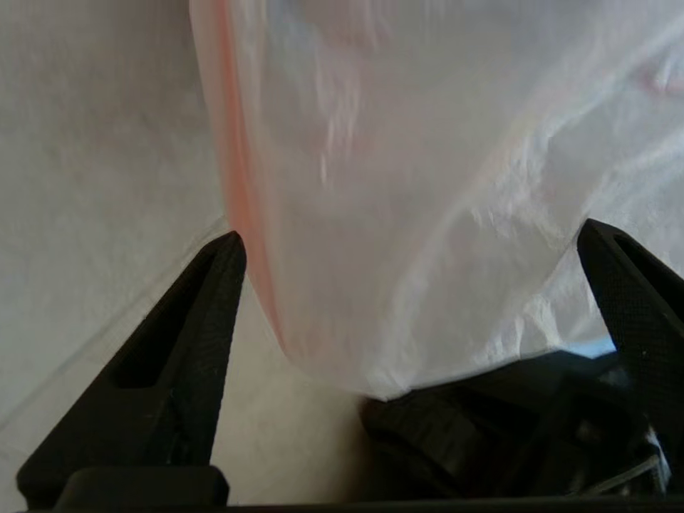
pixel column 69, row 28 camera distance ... 10.9 in.
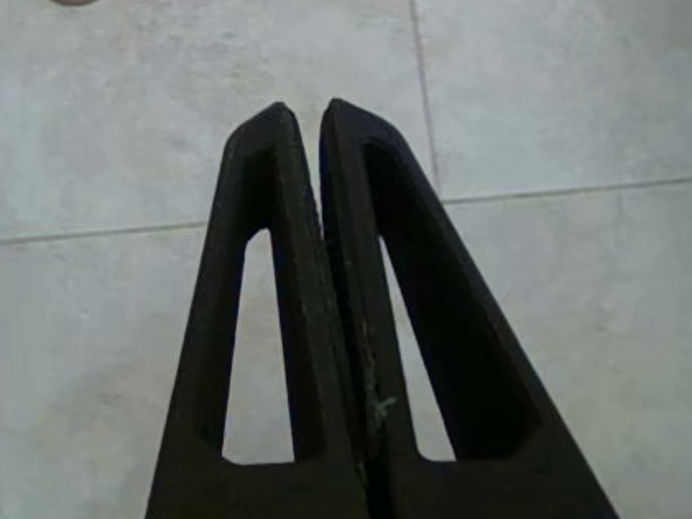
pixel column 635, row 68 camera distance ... 28.3 in.
